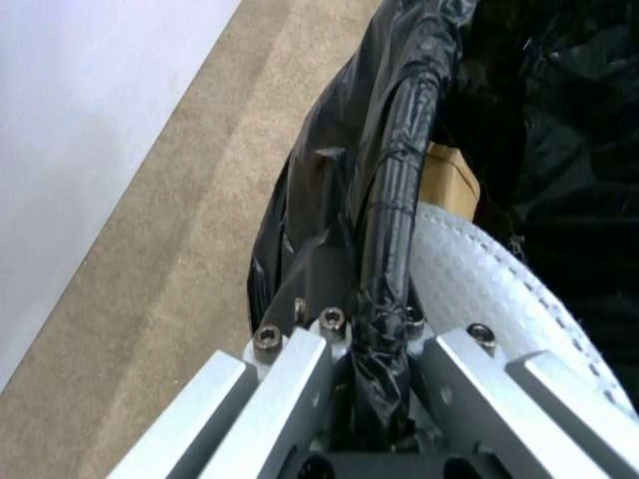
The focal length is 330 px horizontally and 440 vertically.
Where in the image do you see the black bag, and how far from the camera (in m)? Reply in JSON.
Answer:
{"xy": [393, 219], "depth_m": 0.084}

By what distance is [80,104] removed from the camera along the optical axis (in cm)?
37.0

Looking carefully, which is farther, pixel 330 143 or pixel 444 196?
pixel 444 196

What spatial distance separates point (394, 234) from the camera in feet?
0.274

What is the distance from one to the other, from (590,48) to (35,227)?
0.491 meters

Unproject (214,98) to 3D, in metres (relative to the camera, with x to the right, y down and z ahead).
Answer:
(-0.205, -0.207, 0.645)

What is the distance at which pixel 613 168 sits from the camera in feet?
0.606

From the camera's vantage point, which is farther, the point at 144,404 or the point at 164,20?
the point at 164,20

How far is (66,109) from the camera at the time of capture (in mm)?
353

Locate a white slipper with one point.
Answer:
[479,280]

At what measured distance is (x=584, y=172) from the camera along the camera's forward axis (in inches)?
7.60

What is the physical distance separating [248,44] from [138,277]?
1.543 ft

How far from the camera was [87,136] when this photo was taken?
1.299 ft

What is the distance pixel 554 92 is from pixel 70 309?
547 mm

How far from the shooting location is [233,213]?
1.801 ft

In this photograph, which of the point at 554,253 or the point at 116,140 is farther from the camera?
the point at 116,140

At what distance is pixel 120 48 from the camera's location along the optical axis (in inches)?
16.11

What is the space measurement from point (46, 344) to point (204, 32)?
0.485m

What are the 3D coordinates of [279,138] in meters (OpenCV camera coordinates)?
(-0.075, -0.147, 0.639)
